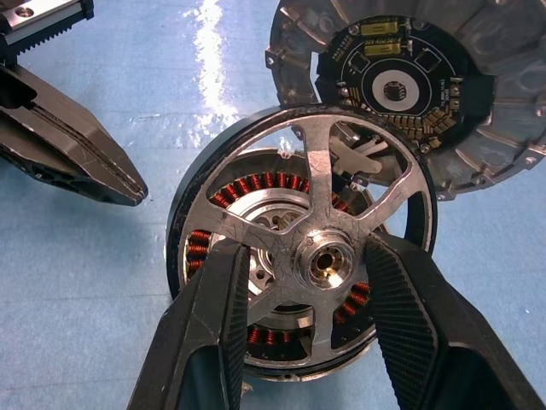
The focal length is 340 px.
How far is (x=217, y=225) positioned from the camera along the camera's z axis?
9.2 centimetres

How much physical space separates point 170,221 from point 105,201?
0.058 metres

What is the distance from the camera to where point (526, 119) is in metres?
0.095

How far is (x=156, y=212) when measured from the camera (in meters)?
0.170

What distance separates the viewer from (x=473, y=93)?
3.93 inches

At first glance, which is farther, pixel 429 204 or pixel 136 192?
pixel 136 192

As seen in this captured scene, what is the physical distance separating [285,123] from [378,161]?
5.7 cm

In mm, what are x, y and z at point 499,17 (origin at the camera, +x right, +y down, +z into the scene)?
(56, -46, 81)

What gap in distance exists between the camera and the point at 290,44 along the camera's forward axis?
0.389 feet

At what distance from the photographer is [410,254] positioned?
0.258 feet

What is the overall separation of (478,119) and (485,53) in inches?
0.85

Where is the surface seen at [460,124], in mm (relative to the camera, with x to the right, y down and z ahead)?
(63, -27, 109)

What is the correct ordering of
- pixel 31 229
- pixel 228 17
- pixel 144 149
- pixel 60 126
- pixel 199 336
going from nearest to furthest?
pixel 199 336 → pixel 60 126 → pixel 31 229 → pixel 144 149 → pixel 228 17

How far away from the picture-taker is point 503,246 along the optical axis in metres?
0.194

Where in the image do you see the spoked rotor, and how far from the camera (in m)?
[328,184], 0.093 m

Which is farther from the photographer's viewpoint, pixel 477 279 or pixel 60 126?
pixel 477 279

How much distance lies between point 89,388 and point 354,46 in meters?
0.161

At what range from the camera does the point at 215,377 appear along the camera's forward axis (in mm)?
62
